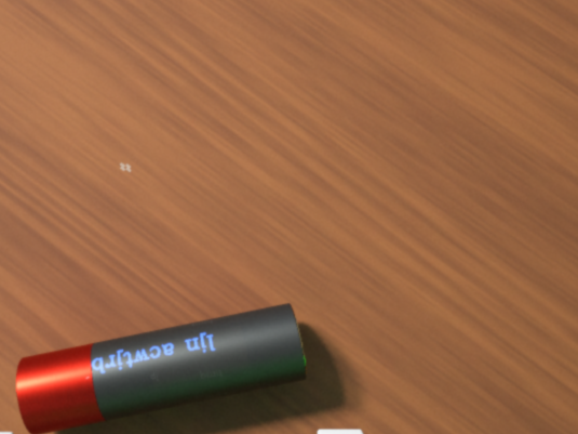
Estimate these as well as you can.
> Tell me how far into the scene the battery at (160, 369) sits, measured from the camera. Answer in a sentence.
The range from the camera to the battery at (160, 369) is 156 millimeters.
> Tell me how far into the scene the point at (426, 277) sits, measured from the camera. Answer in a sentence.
The range from the camera to the point at (426, 277) is 183 millimeters.
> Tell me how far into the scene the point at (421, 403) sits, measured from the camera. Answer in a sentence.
The range from the camera to the point at (421, 403) is 176 millimeters.
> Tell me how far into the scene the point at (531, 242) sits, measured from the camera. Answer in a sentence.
The range from the camera to the point at (531, 242) is 186 millimeters.
